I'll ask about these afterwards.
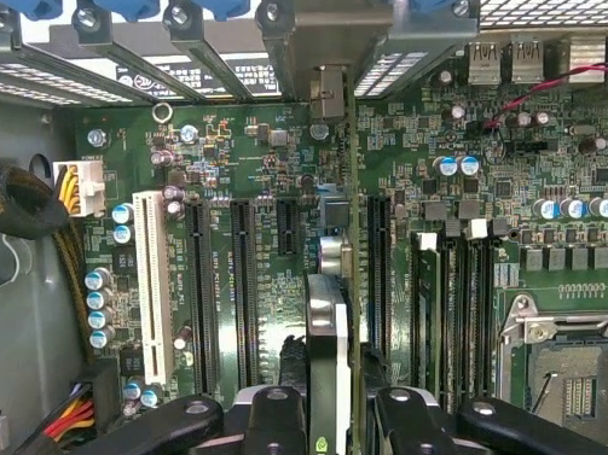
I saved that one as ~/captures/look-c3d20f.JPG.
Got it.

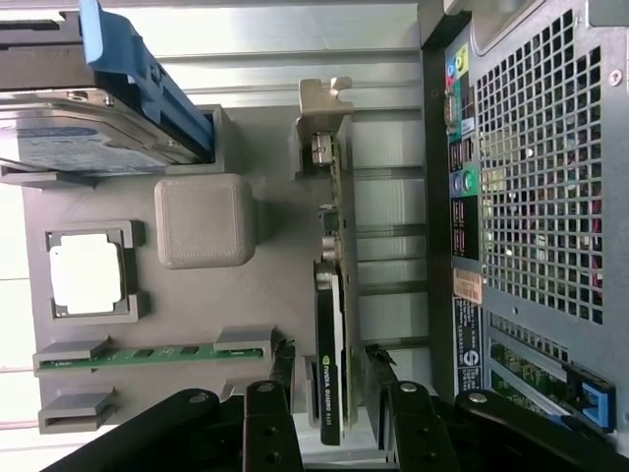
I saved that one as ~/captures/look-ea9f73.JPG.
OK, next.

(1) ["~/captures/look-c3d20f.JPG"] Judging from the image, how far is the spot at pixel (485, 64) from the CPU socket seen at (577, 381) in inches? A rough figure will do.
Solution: 6 inches
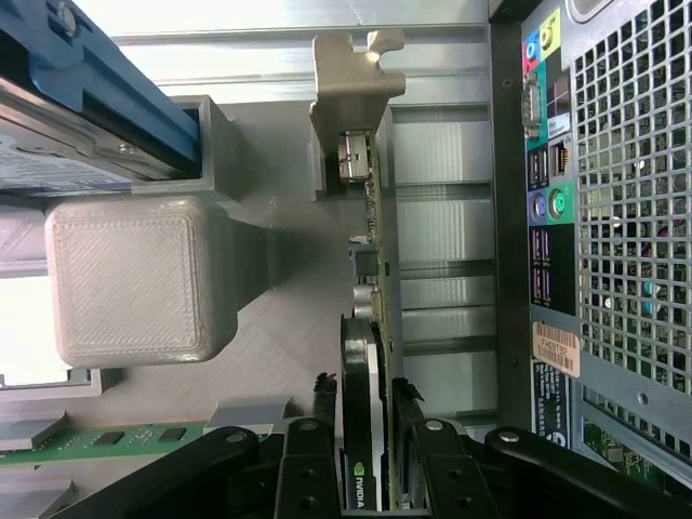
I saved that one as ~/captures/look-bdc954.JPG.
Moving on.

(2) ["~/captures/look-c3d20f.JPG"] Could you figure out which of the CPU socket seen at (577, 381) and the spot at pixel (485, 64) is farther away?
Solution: The CPU socket seen at (577, 381)
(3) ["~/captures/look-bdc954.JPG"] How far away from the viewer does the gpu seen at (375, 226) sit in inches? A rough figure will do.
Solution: 5 inches
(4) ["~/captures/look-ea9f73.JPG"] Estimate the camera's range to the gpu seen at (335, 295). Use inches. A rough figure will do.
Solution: 7 inches
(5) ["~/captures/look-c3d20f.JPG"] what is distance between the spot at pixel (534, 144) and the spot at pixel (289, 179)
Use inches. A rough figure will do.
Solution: 4 inches
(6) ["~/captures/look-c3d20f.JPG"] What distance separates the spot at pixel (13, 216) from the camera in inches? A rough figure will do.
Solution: 6 inches
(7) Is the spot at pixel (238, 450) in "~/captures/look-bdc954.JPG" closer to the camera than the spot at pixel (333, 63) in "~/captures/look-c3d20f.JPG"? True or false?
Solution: True
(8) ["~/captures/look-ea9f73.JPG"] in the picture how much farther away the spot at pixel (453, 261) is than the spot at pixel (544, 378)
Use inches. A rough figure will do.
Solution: 3 inches
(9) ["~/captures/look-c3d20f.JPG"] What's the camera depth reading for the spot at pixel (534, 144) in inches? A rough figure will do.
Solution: 8 inches
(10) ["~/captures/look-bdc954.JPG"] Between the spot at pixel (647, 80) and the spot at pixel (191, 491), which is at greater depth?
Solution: The spot at pixel (647, 80)
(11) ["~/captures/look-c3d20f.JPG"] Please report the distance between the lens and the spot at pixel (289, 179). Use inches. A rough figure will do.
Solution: 8 inches
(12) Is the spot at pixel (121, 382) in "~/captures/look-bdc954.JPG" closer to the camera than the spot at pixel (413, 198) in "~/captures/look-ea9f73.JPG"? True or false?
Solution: True
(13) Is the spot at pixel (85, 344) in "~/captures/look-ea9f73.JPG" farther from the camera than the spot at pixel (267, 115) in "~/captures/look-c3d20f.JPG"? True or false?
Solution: True
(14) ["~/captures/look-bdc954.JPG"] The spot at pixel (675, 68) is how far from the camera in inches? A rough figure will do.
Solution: 5 inches
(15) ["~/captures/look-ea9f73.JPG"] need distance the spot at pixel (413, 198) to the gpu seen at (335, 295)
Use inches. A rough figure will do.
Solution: 5 inches
